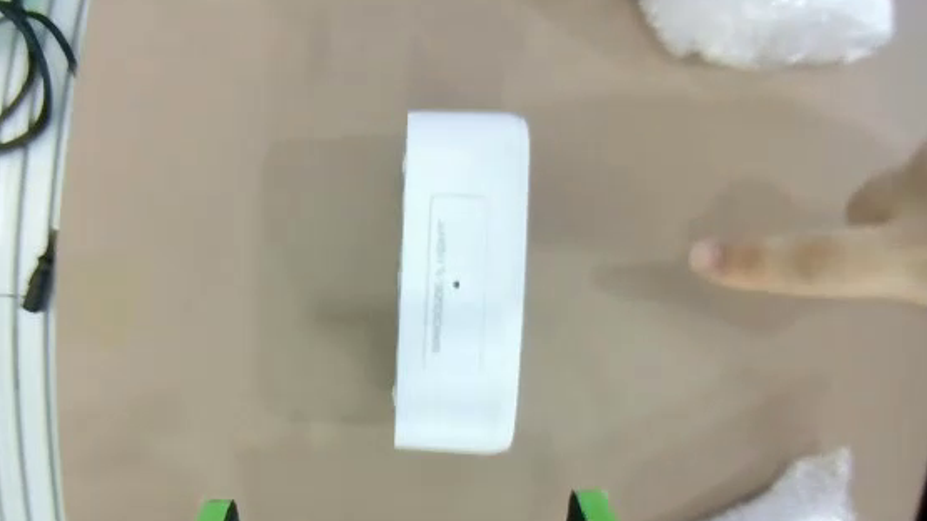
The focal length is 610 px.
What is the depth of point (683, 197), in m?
0.29
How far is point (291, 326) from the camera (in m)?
0.29
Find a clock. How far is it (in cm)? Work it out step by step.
Pixel: (461, 276)
Endpoints: (455, 451), (468, 112)
Apparent span = sqrt((468 - 455)**2 + (451 - 112)**2) = 339 px
True span ~ 13.2 cm
Distance = focal length * true span / apparent span = 610 * 13.2 / 339 = 23.8 cm
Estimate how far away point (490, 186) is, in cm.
22.0
